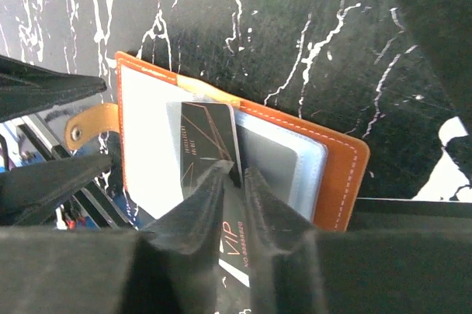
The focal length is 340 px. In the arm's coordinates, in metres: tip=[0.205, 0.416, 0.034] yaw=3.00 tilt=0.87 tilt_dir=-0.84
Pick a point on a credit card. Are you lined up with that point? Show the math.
Credit card: at (206, 143)
Where the gripper would land if lowered straight down: (242, 169)
Offset right in the image ≈ -0.023 m
Offset up in the image ≈ 0.006 m
Image right, in the arm's axes = (cos(yaw), sin(yaw)) = (cos(3.00), sin(3.00)) = (-0.990, 0.141)
Image up, in the arm's axes = (-sin(yaw), cos(yaw)) = (-0.141, -0.990)
Move = offset right · image right + offset up · image up = -0.023 · (-0.990, 0.141) + 0.006 · (-0.141, -0.990) = (0.022, -0.009) m
Target = tip + move = (0.205, 0.416) + (0.022, -0.009) = (0.227, 0.407) m
Distance to move = √(0.022² + (-0.009)²) = 0.024 m
Lined up (within 0.02 m)? 0.024 ≥ 0.02, so no
